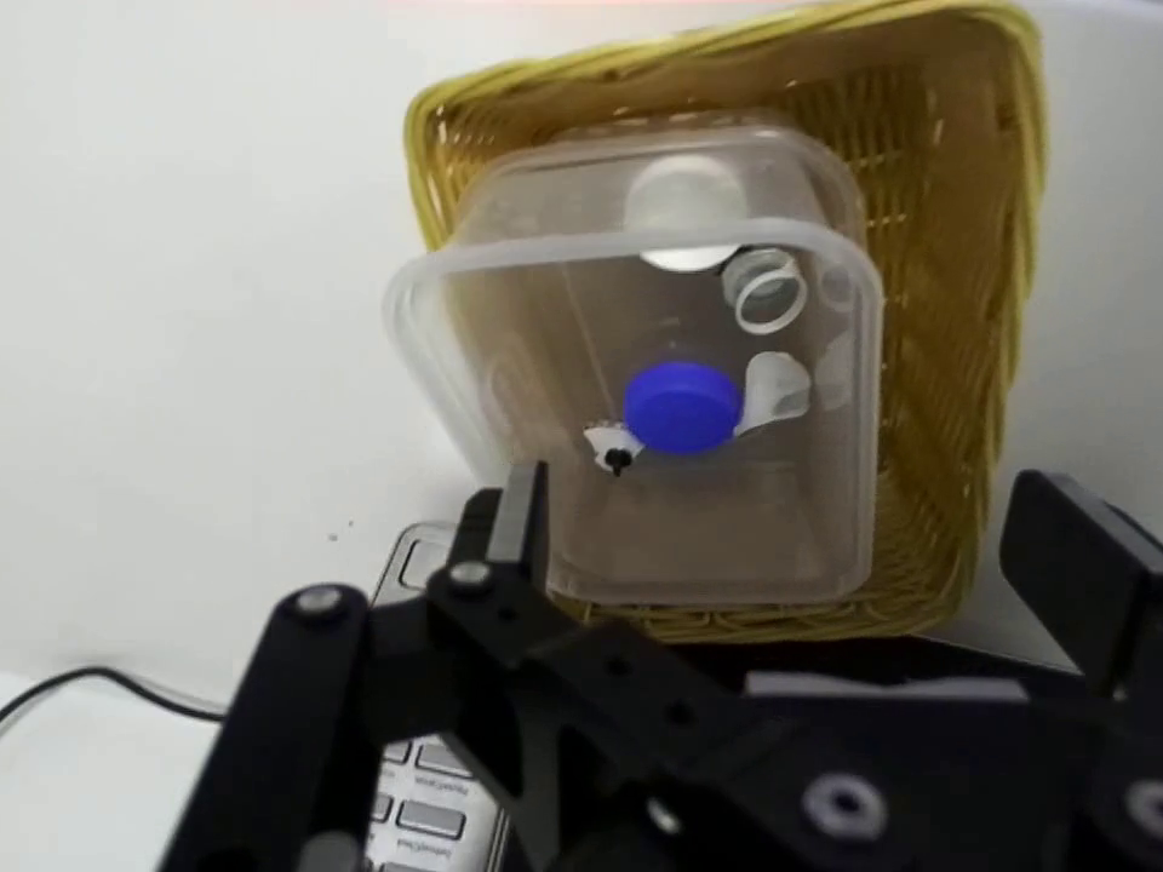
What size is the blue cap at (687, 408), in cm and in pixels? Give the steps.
Physical size: about 3.9 cm
Edge pixels: (625, 408), (740, 408)
Size in the image = 740 - 625 = 115 px
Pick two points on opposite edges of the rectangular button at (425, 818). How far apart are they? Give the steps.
Physical size: about 2.3 cm
Edge pixels: (399, 812), (461, 827)
Size in the image = sqrt((461 - 399)^2 + (827 - 812)^2) = 64 px
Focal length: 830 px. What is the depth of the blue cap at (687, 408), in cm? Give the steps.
Distance from the camera = focal length * physical size / size in the image = 830 * 3.9 / 115 = 28.1 cm
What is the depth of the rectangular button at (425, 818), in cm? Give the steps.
Distance from the camera = focal length * physical size / size in the image = 830 * 2.3 / 64 = 29.8 cm
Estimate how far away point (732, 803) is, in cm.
7.3
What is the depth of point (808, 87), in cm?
24.4
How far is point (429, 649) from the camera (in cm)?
11.7
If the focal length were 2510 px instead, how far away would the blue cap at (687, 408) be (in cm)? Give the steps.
Distance from the camera = focal length * physical size / size in the image = 2510 * 3.9 / 115 = 85.1 cm
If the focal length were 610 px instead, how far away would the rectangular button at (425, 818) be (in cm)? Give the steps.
Distance from the camera = focal length * physical size / size in the image = 610 * 2.3 / 64 = 21.9 cm
